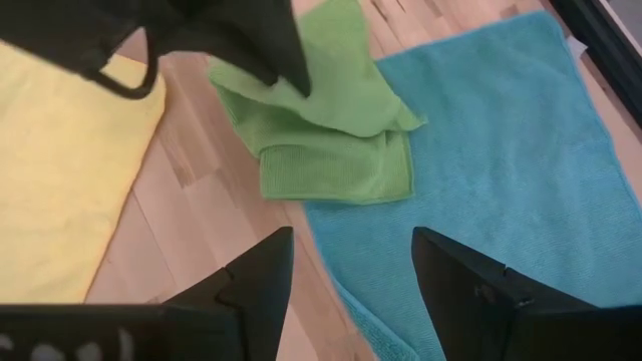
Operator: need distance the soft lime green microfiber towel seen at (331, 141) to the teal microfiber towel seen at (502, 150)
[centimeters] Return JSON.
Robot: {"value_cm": 15.9}
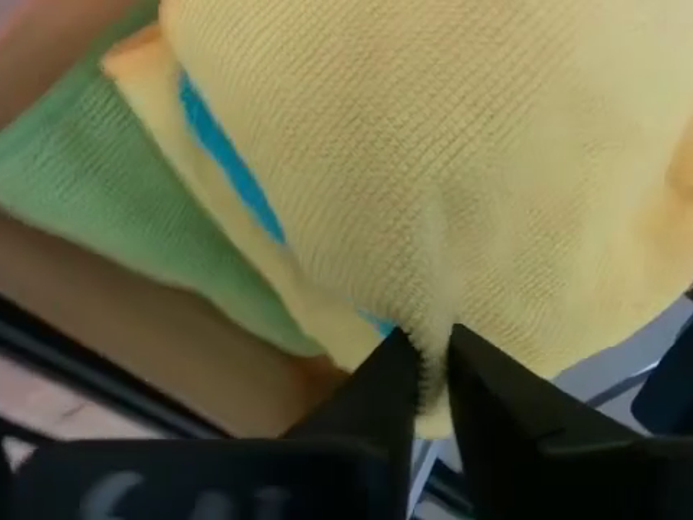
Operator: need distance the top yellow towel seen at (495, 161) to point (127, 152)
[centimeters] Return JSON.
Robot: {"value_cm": 10.4}
